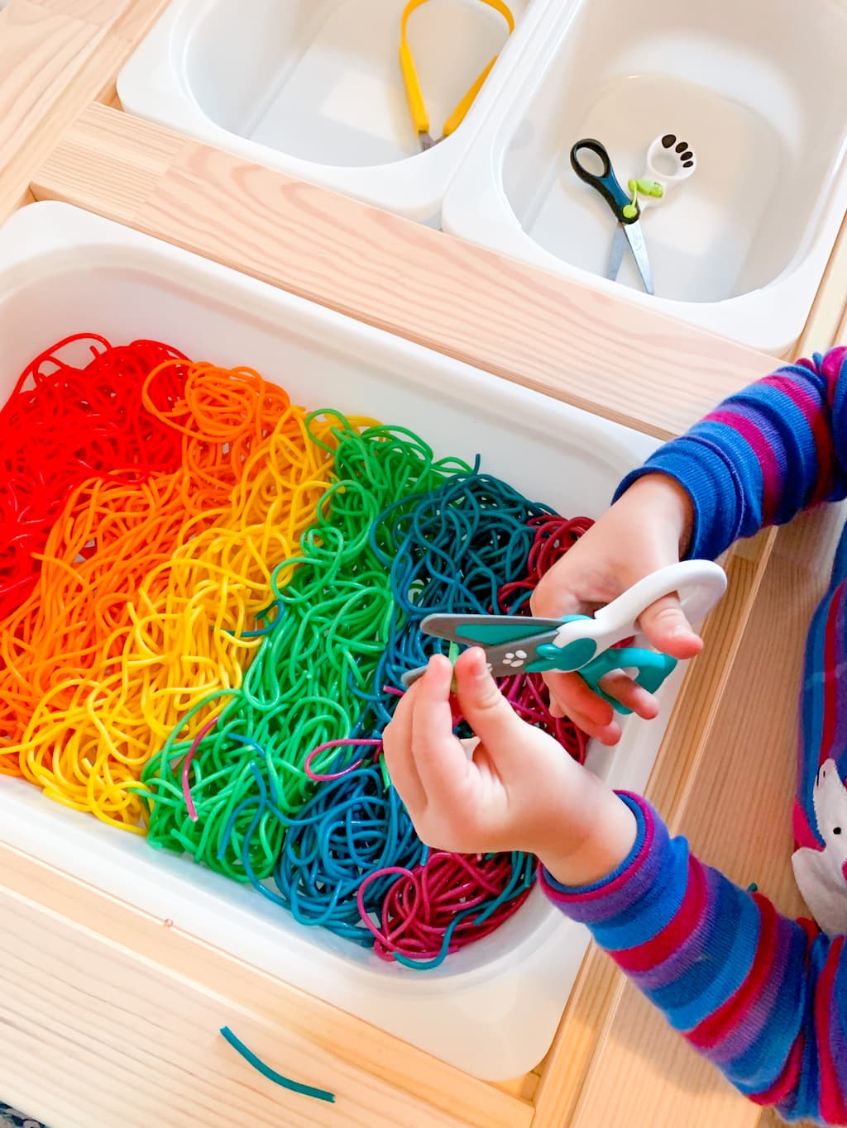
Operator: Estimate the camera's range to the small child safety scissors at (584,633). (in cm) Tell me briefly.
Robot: Depth: 52.1 centimeters.
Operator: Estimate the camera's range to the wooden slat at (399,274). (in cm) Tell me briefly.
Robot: Depth: 74.5 centimeters.
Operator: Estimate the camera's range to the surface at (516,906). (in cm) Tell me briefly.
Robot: Depth: 67.3 centimeters.
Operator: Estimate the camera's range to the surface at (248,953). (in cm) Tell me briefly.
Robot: Depth: 61.4 centimeters.
